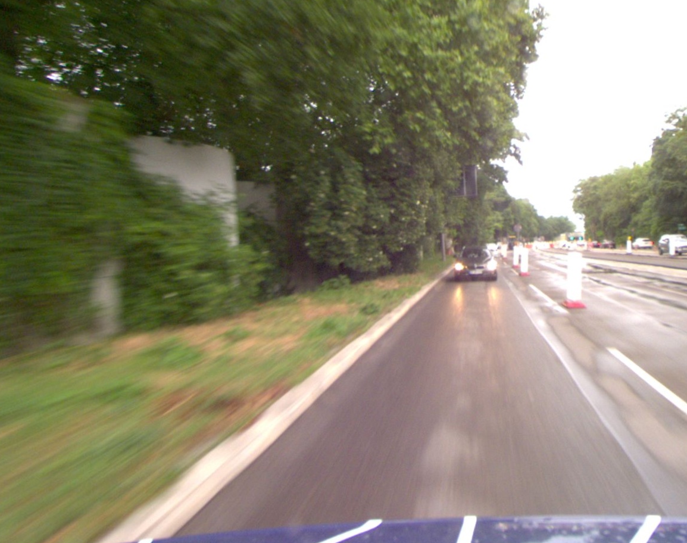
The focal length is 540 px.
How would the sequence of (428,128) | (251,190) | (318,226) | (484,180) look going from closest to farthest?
(428,128)
(318,226)
(251,190)
(484,180)

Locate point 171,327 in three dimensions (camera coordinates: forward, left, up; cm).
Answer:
(1100, 291, -100)

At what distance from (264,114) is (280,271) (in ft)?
31.4

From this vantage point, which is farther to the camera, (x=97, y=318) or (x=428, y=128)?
(x=428, y=128)

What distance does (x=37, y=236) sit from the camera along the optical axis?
9.33m

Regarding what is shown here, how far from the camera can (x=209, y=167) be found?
46.9 ft

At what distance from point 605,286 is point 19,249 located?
16.1m

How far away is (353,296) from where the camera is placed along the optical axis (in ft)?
54.5

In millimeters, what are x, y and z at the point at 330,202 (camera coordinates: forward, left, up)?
(19084, 202, 2360)

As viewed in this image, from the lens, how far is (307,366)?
6863mm

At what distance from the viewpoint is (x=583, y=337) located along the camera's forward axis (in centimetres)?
894

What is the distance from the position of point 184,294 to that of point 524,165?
7020 centimetres

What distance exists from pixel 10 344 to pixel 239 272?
4570 mm

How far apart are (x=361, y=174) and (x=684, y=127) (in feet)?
157

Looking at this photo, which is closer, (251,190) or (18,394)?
(18,394)

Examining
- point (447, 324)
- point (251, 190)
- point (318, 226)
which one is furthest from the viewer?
point (251, 190)

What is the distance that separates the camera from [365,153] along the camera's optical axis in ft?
66.7

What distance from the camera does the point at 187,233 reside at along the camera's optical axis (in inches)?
441

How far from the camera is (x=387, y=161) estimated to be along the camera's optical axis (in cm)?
2014

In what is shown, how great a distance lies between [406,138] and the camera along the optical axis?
20204 mm

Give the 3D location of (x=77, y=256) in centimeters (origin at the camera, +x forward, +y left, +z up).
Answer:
(979, 396, 26)

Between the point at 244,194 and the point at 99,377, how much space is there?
47.7 ft

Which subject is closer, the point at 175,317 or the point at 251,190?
the point at 175,317
